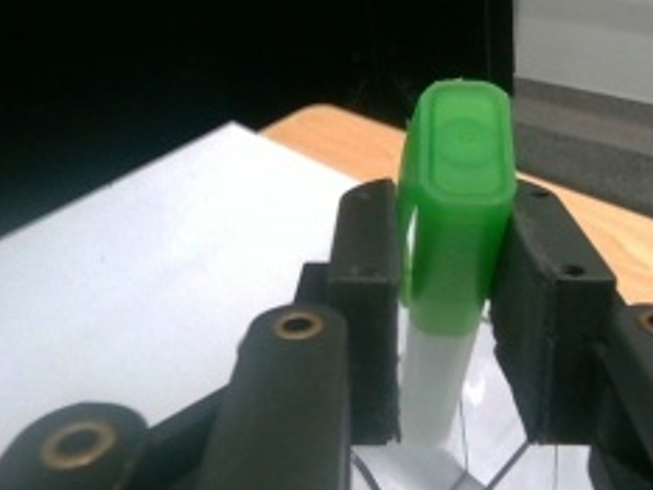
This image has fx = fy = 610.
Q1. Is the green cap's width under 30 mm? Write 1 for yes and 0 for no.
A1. 1

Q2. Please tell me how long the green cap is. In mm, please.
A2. I'd say 45 mm.

